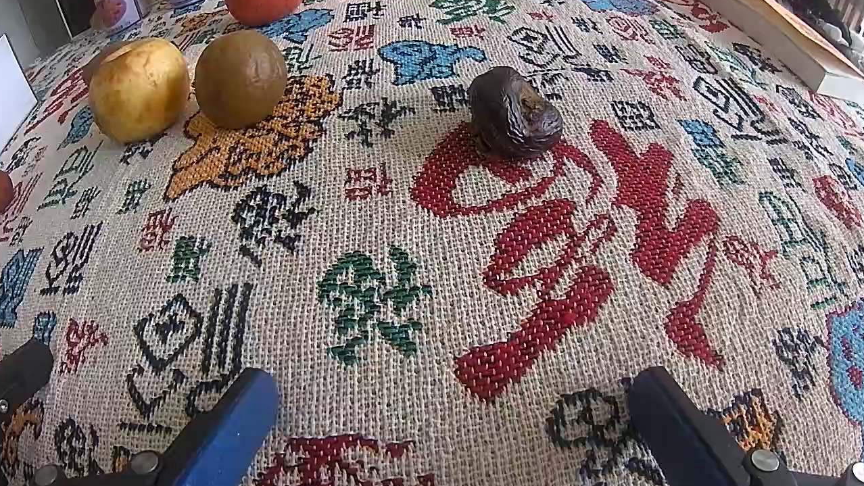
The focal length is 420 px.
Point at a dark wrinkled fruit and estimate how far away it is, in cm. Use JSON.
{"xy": [515, 113], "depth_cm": 14.2}
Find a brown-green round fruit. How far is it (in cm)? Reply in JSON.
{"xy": [241, 78], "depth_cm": 15.7}
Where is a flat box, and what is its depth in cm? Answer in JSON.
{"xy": [777, 31], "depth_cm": 23.9}
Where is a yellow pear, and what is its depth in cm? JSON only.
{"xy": [140, 99], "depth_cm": 15.5}
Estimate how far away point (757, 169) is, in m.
0.160
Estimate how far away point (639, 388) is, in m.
0.097
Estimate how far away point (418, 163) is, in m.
0.160
